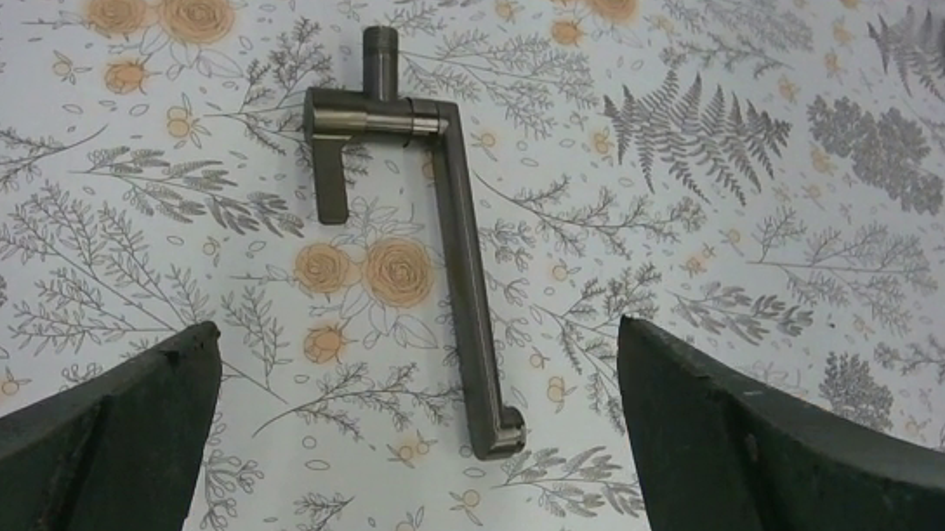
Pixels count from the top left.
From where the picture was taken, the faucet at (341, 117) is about 35.0 centimetres away.
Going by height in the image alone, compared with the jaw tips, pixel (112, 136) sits higher.
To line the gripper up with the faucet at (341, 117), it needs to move 4.1 centimetres to the left.
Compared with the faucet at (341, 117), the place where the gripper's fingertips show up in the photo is lower.
